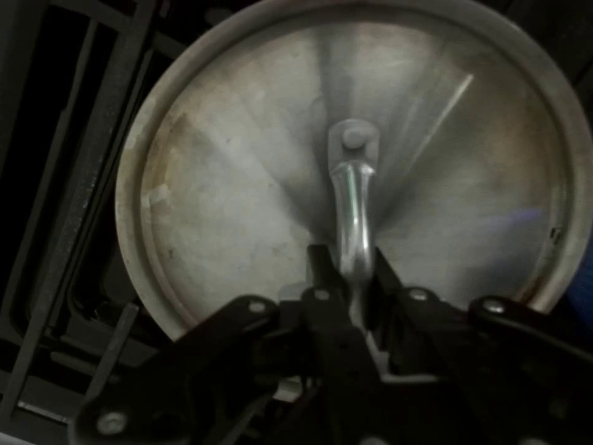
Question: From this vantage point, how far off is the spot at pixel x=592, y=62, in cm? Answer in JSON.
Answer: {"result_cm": 24.5}

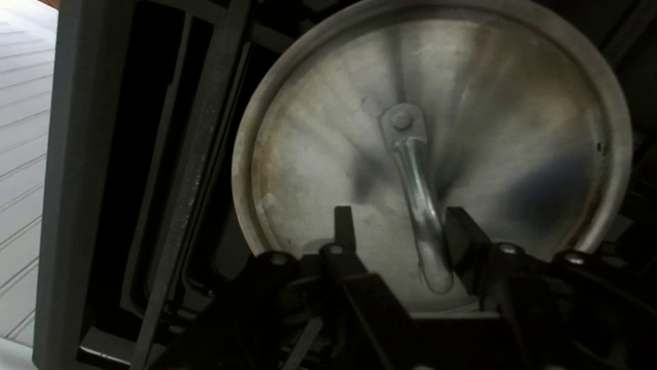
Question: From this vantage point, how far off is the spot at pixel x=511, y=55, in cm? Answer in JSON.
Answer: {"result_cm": 15.7}

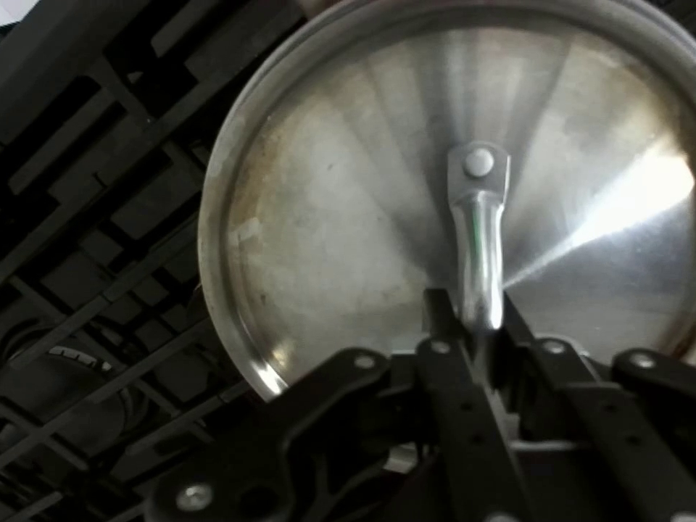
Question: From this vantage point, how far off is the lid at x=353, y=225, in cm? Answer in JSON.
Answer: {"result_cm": 19.0}

